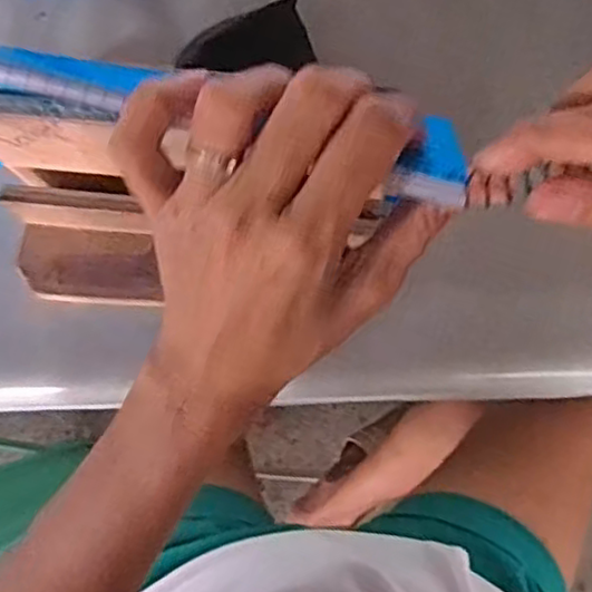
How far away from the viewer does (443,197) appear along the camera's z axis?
238 millimetres

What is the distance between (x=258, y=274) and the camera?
232 mm

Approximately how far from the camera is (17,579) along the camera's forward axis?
32.1 cm

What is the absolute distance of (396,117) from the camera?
0.211 m

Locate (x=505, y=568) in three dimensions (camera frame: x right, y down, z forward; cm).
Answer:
(15.7, 20.0, 56.7)

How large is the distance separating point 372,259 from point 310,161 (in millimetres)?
48

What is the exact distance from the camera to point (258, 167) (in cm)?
21.7

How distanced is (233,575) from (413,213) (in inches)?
12.30

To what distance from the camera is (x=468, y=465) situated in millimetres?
660

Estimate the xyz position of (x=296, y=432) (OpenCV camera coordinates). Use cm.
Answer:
(0.0, 20.8, 117.4)

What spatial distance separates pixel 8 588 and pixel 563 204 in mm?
272

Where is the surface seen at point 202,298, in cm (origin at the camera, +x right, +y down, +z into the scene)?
(-3.2, 0.0, 25.2)

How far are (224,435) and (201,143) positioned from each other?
0.119 m

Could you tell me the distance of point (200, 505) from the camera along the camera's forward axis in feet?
1.943

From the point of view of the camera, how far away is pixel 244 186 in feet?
0.718

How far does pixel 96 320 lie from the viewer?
0.418 m

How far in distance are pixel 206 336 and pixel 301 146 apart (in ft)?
0.272

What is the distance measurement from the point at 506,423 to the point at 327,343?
44.0 centimetres
